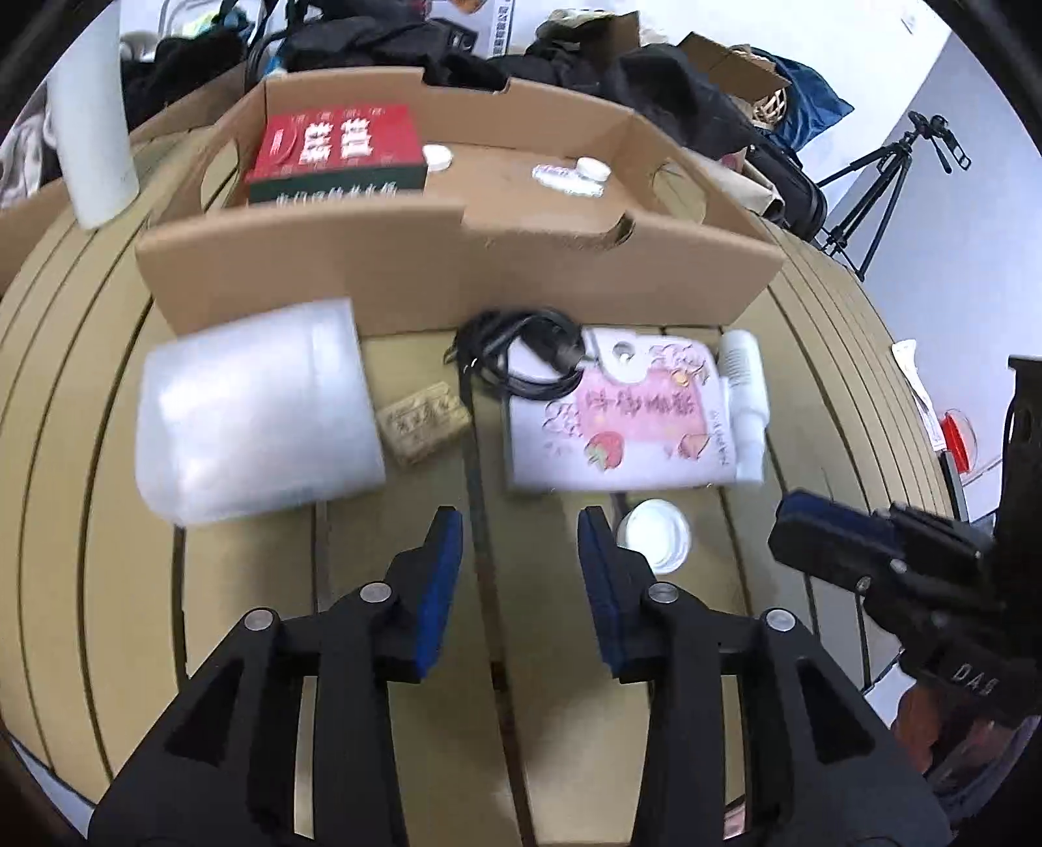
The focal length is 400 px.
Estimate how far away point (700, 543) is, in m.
0.158
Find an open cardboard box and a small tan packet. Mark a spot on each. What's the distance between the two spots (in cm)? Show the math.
Open cardboard box: at (456, 274), depth ≈ 14.3 cm
Small tan packet: at (424, 424), depth ≈ 14.6 cm
Difference in the image plane ≈ 5.7 cm
Depth difference = 14.6 - 14.3 = 0.3 cm
Total distance = sqrt(difference in the image plane^2 + depth difference^2) = sqrt(5.7^2 + 0.3^2) = 5.7 cm
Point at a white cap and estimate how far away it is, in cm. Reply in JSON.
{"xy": [653, 535], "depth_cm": 14.4}
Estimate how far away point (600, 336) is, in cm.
17.1
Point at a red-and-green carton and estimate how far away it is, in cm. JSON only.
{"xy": [339, 157], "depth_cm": 17.2}
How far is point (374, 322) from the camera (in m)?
0.153
